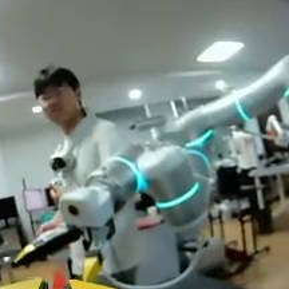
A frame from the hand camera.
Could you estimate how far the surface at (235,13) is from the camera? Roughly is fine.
Roughly 322 centimeters from the viewpoint.

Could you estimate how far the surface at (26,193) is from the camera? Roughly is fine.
Roughly 438 centimeters from the viewpoint.

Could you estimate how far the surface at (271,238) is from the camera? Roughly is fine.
Roughly 314 centimeters from the viewpoint.

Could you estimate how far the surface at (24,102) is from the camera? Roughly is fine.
Roughly 386 centimeters from the viewpoint.

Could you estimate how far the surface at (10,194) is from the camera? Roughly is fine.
Roughly 448 centimeters from the viewpoint.

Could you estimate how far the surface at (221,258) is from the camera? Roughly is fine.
Roughly 254 centimeters from the viewpoint.

